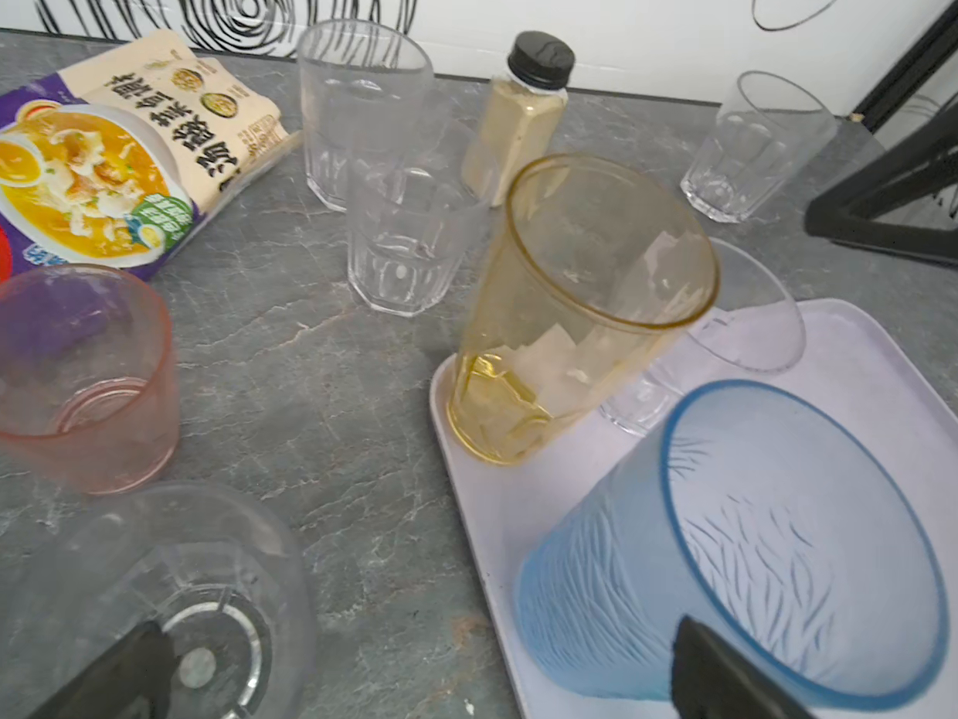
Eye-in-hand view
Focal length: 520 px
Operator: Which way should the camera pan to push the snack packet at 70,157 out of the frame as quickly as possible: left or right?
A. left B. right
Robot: B. right
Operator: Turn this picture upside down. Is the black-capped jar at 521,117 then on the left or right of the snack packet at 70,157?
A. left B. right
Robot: A. left
